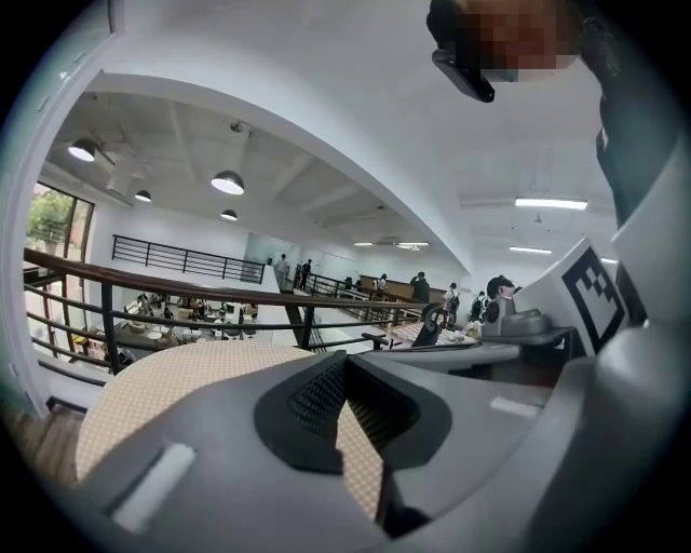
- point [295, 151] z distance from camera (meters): 3.5
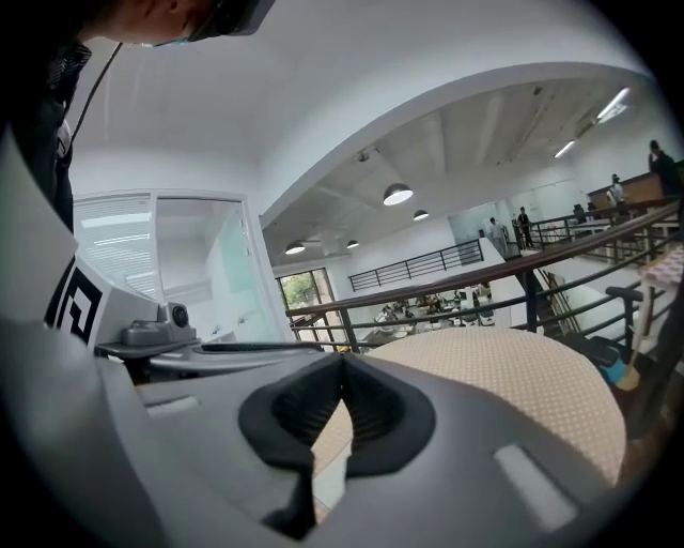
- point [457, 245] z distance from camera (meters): 6.1
